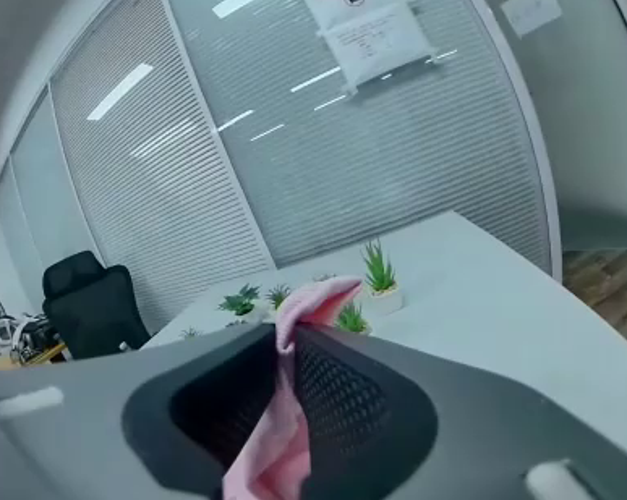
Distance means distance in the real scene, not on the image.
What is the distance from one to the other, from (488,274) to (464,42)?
796 mm

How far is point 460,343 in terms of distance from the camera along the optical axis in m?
0.31

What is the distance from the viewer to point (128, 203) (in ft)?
3.40

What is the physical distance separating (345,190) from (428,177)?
0.29 meters

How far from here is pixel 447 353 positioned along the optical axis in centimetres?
31.0

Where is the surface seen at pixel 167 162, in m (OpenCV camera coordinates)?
(-0.643, -0.371, 0.919)

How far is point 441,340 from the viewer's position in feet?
1.10

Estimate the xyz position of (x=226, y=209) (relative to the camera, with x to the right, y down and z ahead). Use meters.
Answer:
(-0.359, -0.161, 0.955)

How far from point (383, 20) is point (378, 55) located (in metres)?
0.14

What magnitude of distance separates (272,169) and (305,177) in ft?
0.42

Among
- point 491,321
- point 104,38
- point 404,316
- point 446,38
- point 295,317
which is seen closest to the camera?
point 295,317

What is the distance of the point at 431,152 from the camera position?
0.76 metres

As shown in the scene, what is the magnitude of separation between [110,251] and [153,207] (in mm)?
512

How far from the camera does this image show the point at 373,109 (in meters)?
0.74

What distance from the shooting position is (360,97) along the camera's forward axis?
0.73 metres

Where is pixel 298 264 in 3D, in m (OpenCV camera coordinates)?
(-0.053, 0.054, 0.904)

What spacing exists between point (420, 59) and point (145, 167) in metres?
1.24

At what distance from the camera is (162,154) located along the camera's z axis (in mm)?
910

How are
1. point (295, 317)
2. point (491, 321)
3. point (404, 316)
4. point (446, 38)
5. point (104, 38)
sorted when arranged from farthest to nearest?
1. point (104, 38)
2. point (446, 38)
3. point (404, 316)
4. point (491, 321)
5. point (295, 317)

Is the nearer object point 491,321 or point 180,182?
point 491,321

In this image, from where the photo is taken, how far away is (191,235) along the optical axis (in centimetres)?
103.0

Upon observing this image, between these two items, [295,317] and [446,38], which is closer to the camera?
[295,317]
